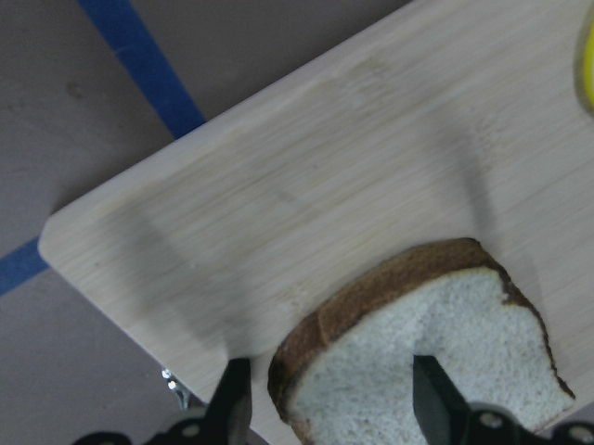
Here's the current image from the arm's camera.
[request] Compute the depth of pixel (x=545, y=101) in camera coordinates.
A. 6.0 cm
B. 8.8 cm
C. 12.8 cm
D. 4.1 cm
[reply] C. 12.8 cm
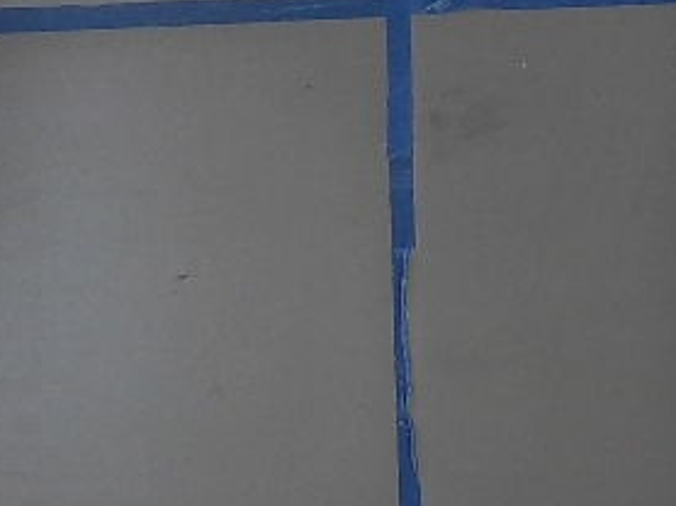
[request] Compute the depth of pixel (x=154, y=232) in camera coordinates.
A. 97.9 cm
B. 431.5 cm
C. 205.6 cm
D. 46.6 cm
[reply] D. 46.6 cm
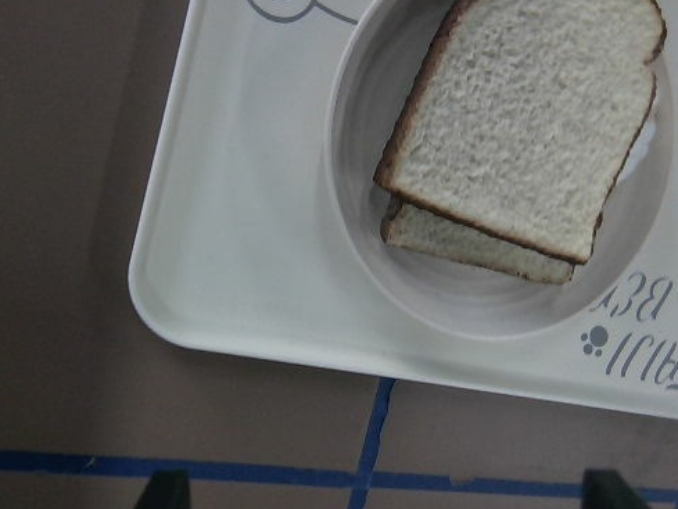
[request] Compute the depth of pixel (x=289, y=441) in camera coordinates.
A. 99.8 cm
B. 32.9 cm
C. 57.3 cm
[reply] B. 32.9 cm
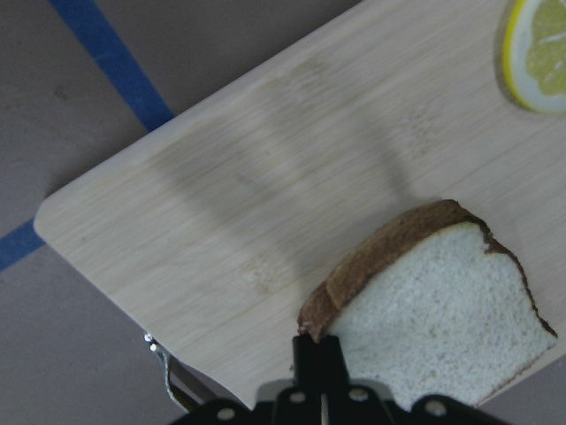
[request] Compute the depth of pixel (x=443, y=335) in camera coordinates.
A. 23.3 cm
B. 16.2 cm
[reply] B. 16.2 cm
